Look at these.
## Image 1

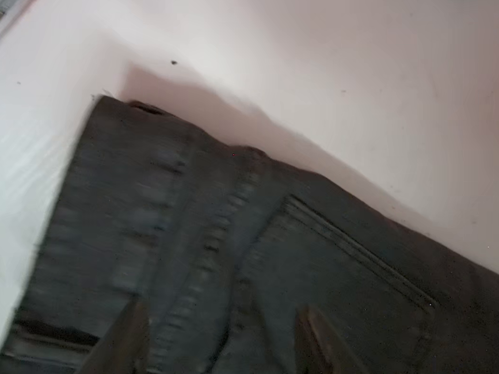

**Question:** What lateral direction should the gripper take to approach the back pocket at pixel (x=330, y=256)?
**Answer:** Right

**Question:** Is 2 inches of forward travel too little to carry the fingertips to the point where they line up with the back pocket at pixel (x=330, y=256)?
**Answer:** Yes

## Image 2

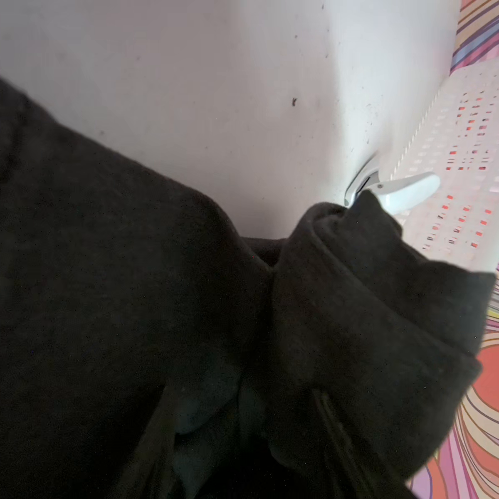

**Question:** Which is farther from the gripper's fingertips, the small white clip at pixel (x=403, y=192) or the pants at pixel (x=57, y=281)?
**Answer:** The small white clip

